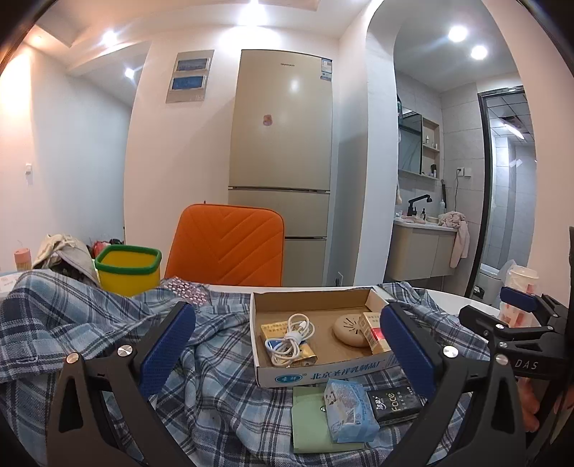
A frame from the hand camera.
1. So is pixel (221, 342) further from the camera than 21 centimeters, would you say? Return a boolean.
true
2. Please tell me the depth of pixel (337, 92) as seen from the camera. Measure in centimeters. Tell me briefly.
The distance between the lens and pixel (337, 92) is 147.7 centimeters.
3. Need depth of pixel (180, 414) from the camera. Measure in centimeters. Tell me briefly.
Pixel (180, 414) is at a depth of 15.9 centimeters.
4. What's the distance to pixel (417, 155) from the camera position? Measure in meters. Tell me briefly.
Pixel (417, 155) is at a depth of 1.656 meters.
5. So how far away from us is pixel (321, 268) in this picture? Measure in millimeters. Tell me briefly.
The range from the camera to pixel (321, 268) is 1208 millimeters.
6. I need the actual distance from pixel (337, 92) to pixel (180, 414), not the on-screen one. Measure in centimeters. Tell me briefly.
A string stretched from pixel (337, 92) to pixel (180, 414) would measure 198.5 centimeters.
